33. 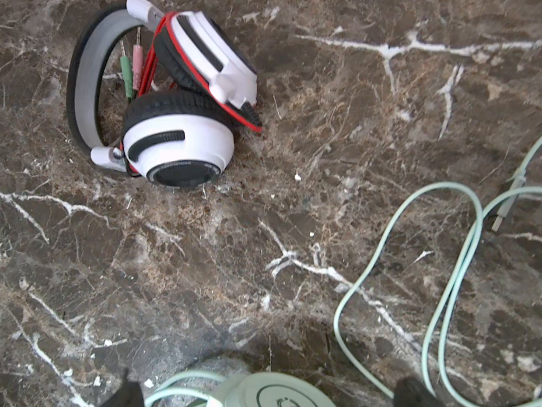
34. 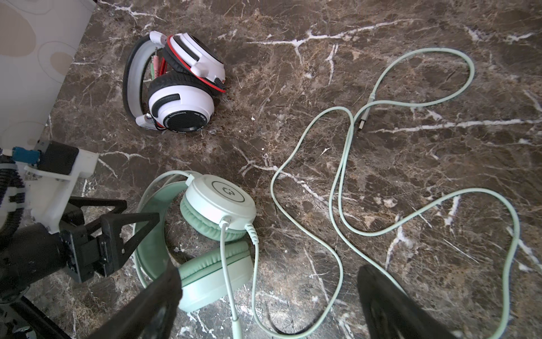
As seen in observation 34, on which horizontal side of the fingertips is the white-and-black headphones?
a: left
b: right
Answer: a
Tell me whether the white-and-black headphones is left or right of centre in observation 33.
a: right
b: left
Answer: b
